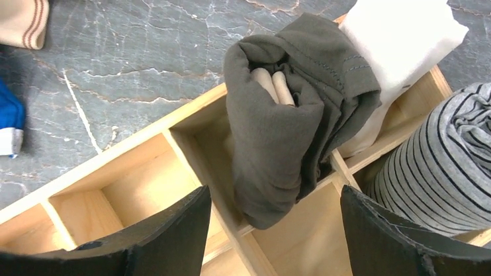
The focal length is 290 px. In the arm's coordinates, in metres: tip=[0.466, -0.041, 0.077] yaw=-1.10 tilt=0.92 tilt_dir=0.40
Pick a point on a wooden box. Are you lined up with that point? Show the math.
Wooden box: pixel (302, 253)
Going straight down, the gripper lands at: (276, 191)
Gap right in the picture ≈ 0.026 m
Gap up in the picture ≈ -0.051 m
Picture right, in the arm's axes = (cos(yaw), sin(yaw)) = (cos(-1.10), sin(-1.10)) = (0.454, -0.891)
Picture up, in the arm's axes = (-sin(yaw), cos(yaw)) = (0.891, 0.454)
Move = gap right × picture right + gap up × picture up = 0.026 × (0.454, -0.891) + (-0.051) × (0.891, 0.454) = (-0.034, -0.046) m
Target = tip + move = (0.466, -0.041) + (-0.034, -0.046) = (0.432, -0.087) m
Distance to move = √((-0.034)² + (-0.046)²) = 0.057 m
Lined up (within 0.02 m)? 0.057 ≥ 0.02, so no
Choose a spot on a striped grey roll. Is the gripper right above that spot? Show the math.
Striped grey roll: pixel (458, 182)
Going straight down, the gripper lands at: (276, 191)
Gap right in the picture ≈ 0.081 m
Gap up in the picture ≈ 0.006 m
Picture right, in the arm's axes = (cos(yaw), sin(yaw)) = (cos(-1.10), sin(-1.10)) = (0.454, -0.891)
Picture up, in the arm's axes = (-sin(yaw), cos(yaw)) = (0.891, 0.454)
Move = gap right × picture right + gap up × picture up = 0.081 × (0.454, -0.891) + 0.006 × (0.891, 0.454) = (0.042, -0.069) m
Target = tip + move = (0.466, -0.041) + (0.042, -0.069) = (0.508, -0.110) m
Distance to move = √(0.042² + (-0.069)²) = 0.081 m
Lined up (within 0.02 m)? 0.081 ≥ 0.02, so no
